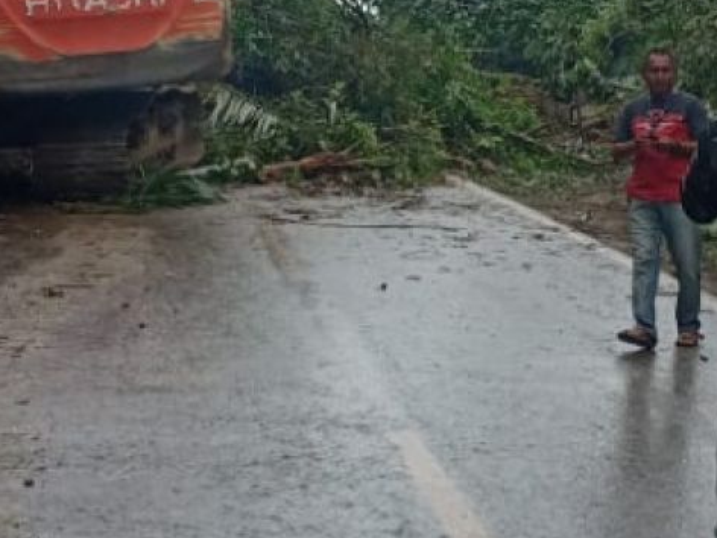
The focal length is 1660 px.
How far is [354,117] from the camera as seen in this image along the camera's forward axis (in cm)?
1910

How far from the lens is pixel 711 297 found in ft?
36.5

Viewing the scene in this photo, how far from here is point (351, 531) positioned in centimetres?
603

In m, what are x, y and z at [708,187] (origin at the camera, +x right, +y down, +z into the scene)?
(0.98, -0.23, 4.59)

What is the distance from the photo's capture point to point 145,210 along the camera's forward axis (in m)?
15.3

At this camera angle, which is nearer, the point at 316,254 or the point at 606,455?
the point at 606,455

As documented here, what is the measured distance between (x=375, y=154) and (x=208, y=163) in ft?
6.02

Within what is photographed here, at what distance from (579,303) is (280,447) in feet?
13.4

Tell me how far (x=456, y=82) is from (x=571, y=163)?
210cm

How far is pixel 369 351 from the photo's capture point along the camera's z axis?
360 inches

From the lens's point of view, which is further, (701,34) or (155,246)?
(701,34)

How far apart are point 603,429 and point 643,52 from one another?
15.2 m

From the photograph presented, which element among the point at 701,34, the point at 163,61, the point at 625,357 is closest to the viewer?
the point at 625,357

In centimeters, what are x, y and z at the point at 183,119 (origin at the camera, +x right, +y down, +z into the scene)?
(-188, -161, 1798)

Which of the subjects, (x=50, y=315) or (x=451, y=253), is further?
(x=451, y=253)

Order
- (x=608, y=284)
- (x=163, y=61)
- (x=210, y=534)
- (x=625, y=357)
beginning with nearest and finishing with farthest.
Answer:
(x=210, y=534)
(x=625, y=357)
(x=608, y=284)
(x=163, y=61)

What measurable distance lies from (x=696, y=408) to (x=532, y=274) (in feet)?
13.7

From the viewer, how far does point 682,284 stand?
9.23 m

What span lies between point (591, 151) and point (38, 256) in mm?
10032

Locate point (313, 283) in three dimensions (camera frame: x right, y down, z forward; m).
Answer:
(-0.30, 0.10, 11.41)

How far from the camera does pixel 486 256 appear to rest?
1291 centimetres

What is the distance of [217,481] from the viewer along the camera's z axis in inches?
263

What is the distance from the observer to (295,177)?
1782cm
